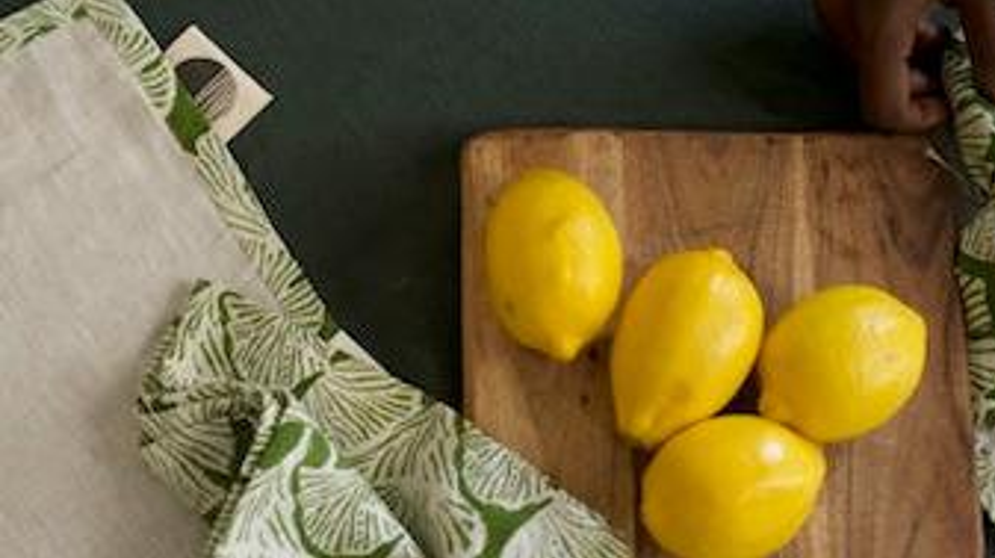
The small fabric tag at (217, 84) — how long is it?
0.049 meters
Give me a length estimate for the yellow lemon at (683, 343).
0.085 meters
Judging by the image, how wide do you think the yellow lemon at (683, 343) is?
0.057 meters
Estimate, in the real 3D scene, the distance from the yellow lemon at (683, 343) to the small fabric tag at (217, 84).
0.263 meters
